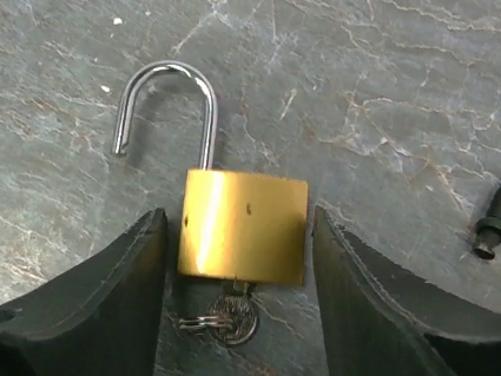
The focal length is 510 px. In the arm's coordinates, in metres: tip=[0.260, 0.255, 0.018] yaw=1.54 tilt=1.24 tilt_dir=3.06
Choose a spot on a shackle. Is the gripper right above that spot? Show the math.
Shackle: at (165, 66)
Spot straight below the gripper: (241, 220)
Gap right in the image ≈ -0.025 m
Gap up in the image ≈ 0.053 m
Image right, in the arm's axes = (cos(yaw), sin(yaw)) = (cos(1.54), sin(1.54)) = (0.031, 1.000)
Image up, in the arm's axes = (-sin(yaw), cos(yaw)) = (-1.000, 0.031)
Move = gap right × image right + gap up × image up = -0.025 × (0.031, 1.000) + 0.053 × (-1.000, 0.031) = (-0.054, -0.023) m
Goal = tip + move = (0.260, 0.255) + (-0.054, -0.023) = (0.206, 0.232) m
Length of the move = √((-0.054)² + (-0.023)²) = 0.059 m
Lined up (within 0.02 m)? 0.059 ≥ 0.02, so no
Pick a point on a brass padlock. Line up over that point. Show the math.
Brass padlock: at (242, 239)
Spot straight below the gripper: (241, 220)
Gap right in the image ≈ -0.001 m
Gap up in the image ≈ -0.007 m
Image right, in the arm's axes = (cos(yaw), sin(yaw)) = (cos(1.54), sin(1.54)) = (0.031, 1.000)
Image up, in the arm's axes = (-sin(yaw), cos(yaw)) = (-1.000, 0.031)
Move = gap right × image right + gap up × image up = -0.001 × (0.031, 1.000) + (-0.007) × (-1.000, 0.031) = (0.007, -0.001) m
Goal = tip + move = (0.260, 0.255) + (0.007, -0.001) = (0.267, 0.254) m
Length of the move = √(0.007² + (-0.001)²) = 0.007 m
Already lined up (within 0.02 m)? 0.007 < 0.02, so yes
